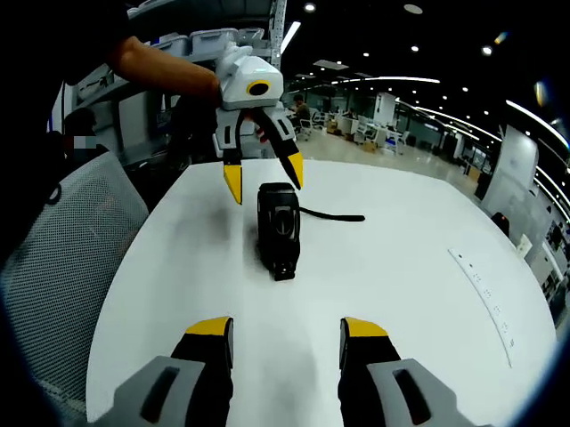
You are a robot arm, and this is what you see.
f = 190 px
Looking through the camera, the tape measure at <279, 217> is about 20.6 centimetres away.
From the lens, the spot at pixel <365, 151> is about 385.3 centimetres away.
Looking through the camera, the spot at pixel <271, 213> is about 20.5 centimetres away.
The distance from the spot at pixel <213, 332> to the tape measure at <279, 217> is 14.3 centimetres.
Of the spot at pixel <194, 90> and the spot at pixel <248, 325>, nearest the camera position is the spot at pixel <248, 325>.
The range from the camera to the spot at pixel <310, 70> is 419.3 centimetres.
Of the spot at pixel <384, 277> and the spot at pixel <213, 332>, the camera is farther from the spot at pixel <384, 277>.
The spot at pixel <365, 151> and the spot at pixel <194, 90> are 440.2 centimetres apart.
